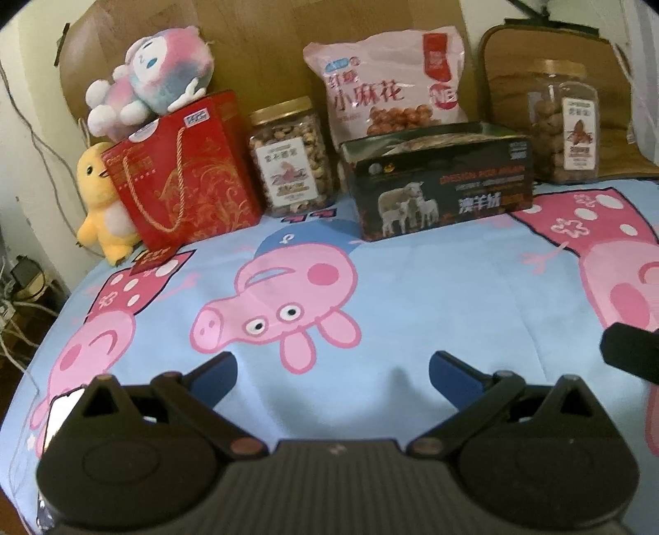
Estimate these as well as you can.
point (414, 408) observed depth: 159 mm
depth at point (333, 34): 343 mm
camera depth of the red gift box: 355 mm
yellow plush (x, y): (103, 201)
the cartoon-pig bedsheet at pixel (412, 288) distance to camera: 235 mm
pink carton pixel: not in this picture
